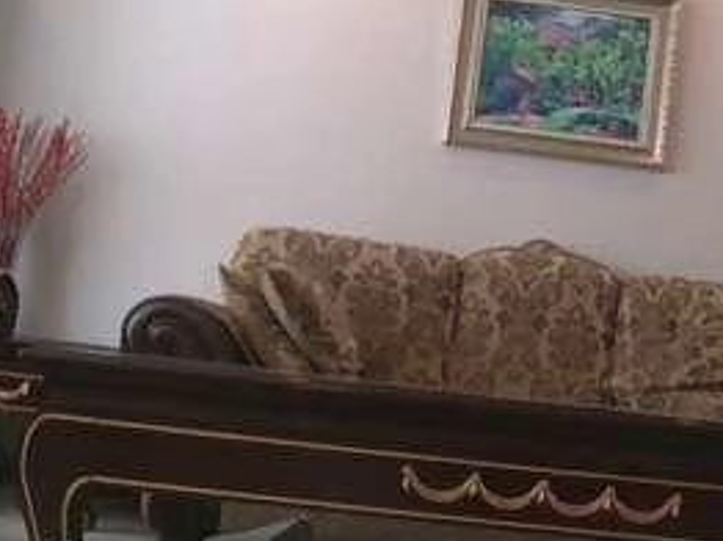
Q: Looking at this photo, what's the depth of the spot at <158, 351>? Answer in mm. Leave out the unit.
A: 2865
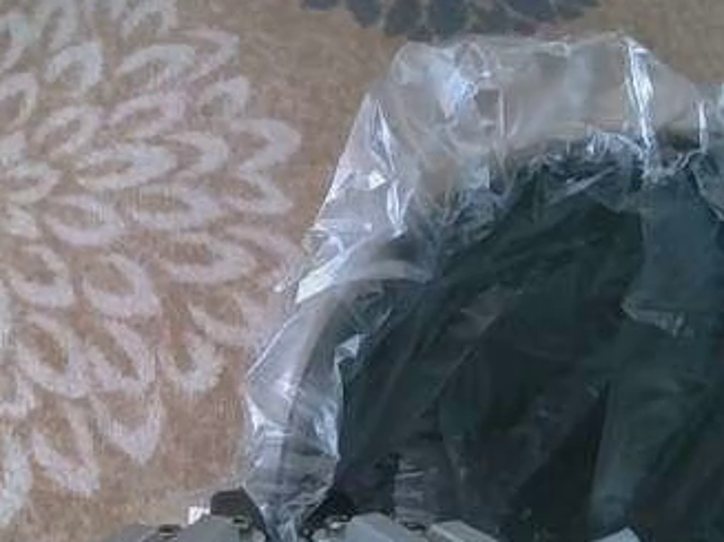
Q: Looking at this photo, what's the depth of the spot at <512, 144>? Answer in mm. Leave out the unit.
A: 202
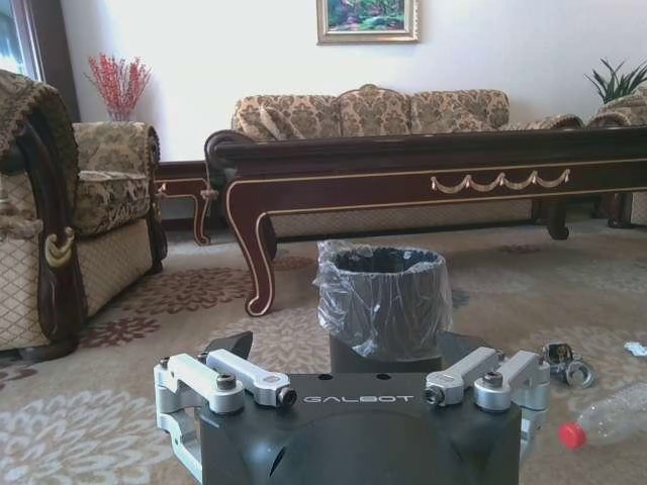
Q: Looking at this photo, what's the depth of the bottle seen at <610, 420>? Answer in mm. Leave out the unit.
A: 588
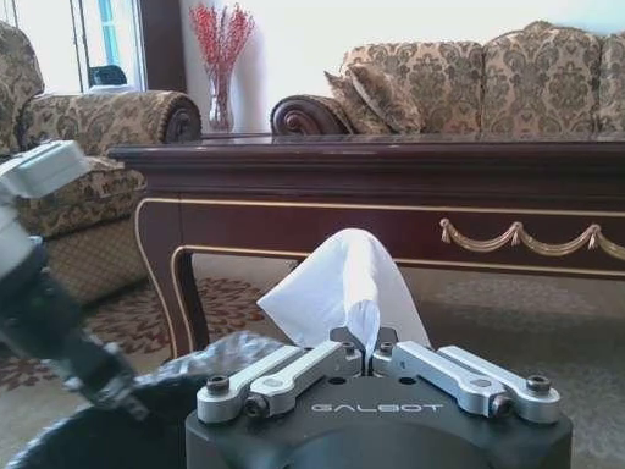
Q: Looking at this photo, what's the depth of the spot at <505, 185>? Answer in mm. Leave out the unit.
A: 708
